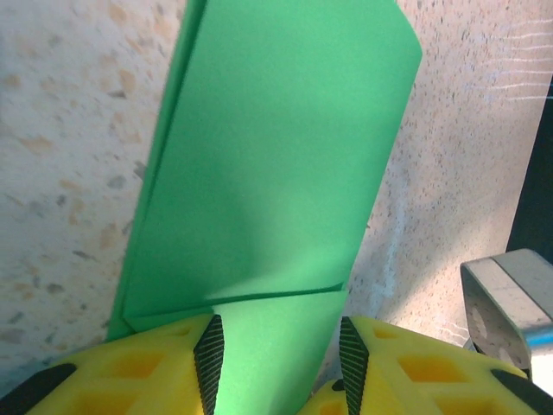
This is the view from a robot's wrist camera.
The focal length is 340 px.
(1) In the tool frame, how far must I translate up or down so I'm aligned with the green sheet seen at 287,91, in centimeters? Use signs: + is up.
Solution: 6
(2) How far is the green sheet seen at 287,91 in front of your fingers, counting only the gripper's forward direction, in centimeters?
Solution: 3
